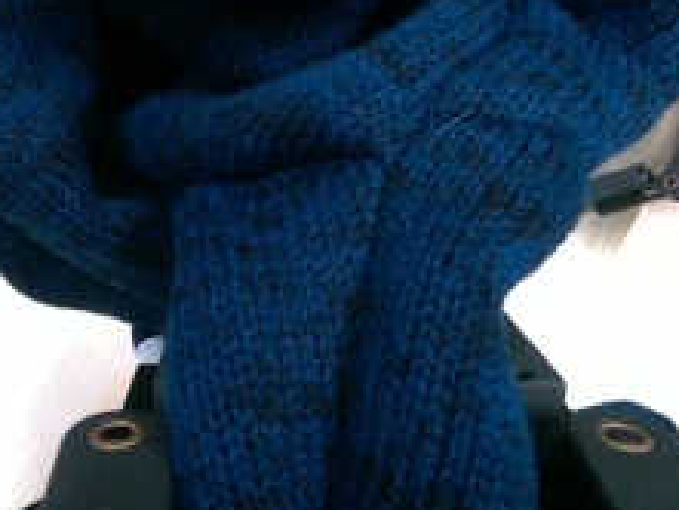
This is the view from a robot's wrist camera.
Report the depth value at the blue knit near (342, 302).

2.9 inches.

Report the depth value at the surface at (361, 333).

2.9 inches.

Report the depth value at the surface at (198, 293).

3.0 inches.

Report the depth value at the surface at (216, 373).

2.8 inches.

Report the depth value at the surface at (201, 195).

3.2 inches.

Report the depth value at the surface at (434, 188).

3.1 inches.

